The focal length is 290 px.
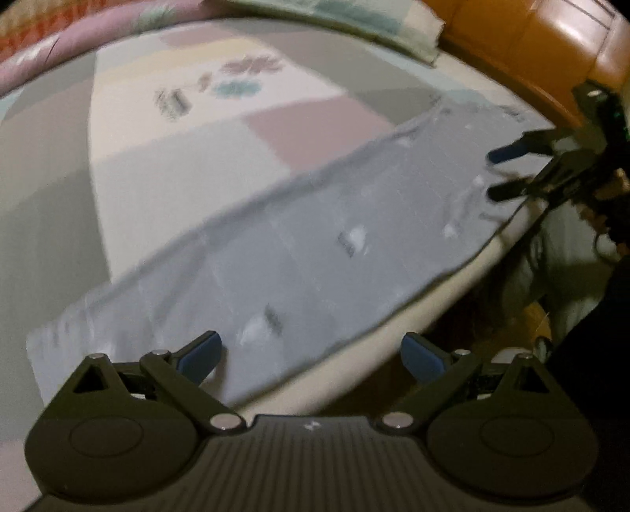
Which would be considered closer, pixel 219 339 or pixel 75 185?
pixel 219 339

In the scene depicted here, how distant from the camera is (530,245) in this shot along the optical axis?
44.1 centimetres

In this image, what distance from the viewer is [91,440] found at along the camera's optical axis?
4.2 centimetres

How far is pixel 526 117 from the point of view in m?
0.46

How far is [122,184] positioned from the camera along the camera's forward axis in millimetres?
219

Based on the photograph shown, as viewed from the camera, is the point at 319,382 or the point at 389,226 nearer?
the point at 319,382

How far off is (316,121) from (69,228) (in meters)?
0.28

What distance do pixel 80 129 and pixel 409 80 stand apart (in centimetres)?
56.2

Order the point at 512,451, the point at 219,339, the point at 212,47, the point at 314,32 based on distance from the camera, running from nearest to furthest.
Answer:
the point at 512,451 < the point at 219,339 < the point at 212,47 < the point at 314,32

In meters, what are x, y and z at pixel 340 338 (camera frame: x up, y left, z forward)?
(-0.045, -0.017, 0.175)

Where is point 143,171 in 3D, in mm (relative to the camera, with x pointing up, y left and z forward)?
(87, 157, 231)

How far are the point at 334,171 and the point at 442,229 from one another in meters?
0.11

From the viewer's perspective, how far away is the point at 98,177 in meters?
0.22

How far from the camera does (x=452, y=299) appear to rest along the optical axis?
21.3 cm

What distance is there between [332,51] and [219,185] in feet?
1.58

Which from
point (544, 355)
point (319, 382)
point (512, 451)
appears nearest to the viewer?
point (512, 451)

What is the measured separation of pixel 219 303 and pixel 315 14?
0.82 m

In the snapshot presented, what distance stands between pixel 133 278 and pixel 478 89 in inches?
31.92

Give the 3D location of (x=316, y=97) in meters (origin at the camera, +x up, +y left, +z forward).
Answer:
(0.228, -0.006, 0.354)

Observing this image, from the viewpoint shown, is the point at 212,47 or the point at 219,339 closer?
the point at 219,339

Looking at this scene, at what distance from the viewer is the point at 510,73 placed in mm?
635

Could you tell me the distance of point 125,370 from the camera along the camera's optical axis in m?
0.08

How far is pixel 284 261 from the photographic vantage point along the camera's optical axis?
198 mm
